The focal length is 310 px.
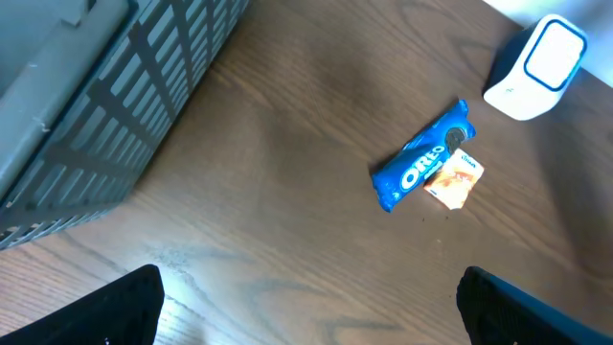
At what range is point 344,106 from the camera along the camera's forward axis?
1.417 ft

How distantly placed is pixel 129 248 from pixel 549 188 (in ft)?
2.019

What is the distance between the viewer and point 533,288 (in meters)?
0.469

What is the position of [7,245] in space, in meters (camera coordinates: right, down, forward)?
(-0.175, 0.042, 0.179)

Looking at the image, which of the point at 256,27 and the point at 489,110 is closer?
the point at 256,27

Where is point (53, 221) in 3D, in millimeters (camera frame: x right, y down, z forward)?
(-168, 32, 203)

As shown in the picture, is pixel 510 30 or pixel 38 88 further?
pixel 510 30

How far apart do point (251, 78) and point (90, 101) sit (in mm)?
267

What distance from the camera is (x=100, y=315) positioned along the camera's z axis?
72 mm

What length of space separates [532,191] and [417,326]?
285 mm

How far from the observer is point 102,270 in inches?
13.38

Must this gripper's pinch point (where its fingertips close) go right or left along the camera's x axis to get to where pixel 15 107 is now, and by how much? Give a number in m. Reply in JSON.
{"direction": "left", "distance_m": 0.119}

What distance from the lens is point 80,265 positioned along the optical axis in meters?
0.335

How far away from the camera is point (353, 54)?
44.5 cm

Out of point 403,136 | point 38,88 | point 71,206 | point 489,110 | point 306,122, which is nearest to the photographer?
point 38,88

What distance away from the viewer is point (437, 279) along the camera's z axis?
0.433 meters

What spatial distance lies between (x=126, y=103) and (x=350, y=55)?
1.064 feet

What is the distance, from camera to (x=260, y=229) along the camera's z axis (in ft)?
1.263

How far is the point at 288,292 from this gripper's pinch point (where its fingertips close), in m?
0.311

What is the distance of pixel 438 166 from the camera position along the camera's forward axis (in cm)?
41.4

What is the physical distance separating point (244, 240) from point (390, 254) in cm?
19.5

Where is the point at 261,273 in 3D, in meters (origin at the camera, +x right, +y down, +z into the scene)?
(-0.058, 0.122, 0.379)

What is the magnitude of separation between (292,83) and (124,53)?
0.272 m

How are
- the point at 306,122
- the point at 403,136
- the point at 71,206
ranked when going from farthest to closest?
the point at 403,136 → the point at 306,122 → the point at 71,206

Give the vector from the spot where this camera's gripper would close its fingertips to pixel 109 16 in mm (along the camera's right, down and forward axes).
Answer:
(-89, -105, 44)

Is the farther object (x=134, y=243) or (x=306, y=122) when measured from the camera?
(x=306, y=122)

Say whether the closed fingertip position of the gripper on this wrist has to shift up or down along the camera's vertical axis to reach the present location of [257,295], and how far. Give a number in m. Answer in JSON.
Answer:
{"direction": "down", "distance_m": 0.114}
